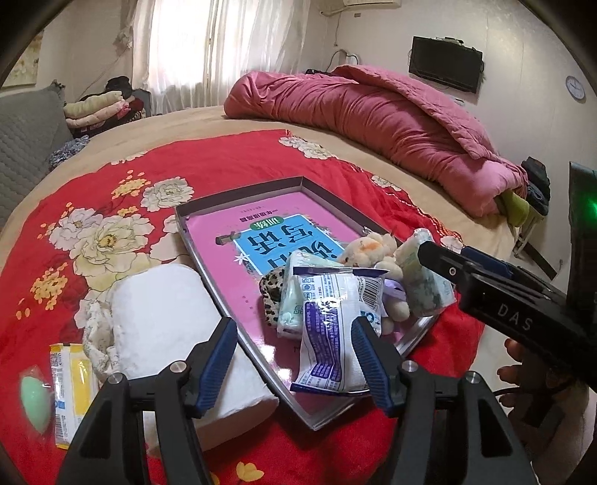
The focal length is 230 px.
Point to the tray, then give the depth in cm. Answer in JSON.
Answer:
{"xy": [238, 194], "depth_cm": 33.8}

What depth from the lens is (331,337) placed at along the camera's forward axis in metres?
0.13

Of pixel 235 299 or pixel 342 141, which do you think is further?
pixel 342 141

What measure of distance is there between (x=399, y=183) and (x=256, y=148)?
388 mm

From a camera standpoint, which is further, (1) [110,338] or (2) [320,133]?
(2) [320,133]

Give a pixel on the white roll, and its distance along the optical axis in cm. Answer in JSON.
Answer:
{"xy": [175, 321], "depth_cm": 11.9}

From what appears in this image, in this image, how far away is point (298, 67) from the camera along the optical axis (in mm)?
2578

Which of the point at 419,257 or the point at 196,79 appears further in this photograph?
the point at 196,79

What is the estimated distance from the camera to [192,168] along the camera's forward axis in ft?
1.52

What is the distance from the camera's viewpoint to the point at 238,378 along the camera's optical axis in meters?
0.10

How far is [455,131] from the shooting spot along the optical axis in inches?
17.66

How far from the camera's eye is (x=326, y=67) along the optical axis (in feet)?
9.04

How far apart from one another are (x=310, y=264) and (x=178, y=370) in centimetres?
13.8

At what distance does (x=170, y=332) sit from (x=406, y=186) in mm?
575

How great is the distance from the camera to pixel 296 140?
686 mm

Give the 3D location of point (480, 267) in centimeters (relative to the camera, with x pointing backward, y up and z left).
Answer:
(-10.4, -1.2, -10.8)

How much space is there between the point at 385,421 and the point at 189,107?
3.01 meters

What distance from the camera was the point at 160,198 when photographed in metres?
0.37

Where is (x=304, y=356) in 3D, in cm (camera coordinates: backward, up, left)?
(-14.2, -7.7, -0.4)
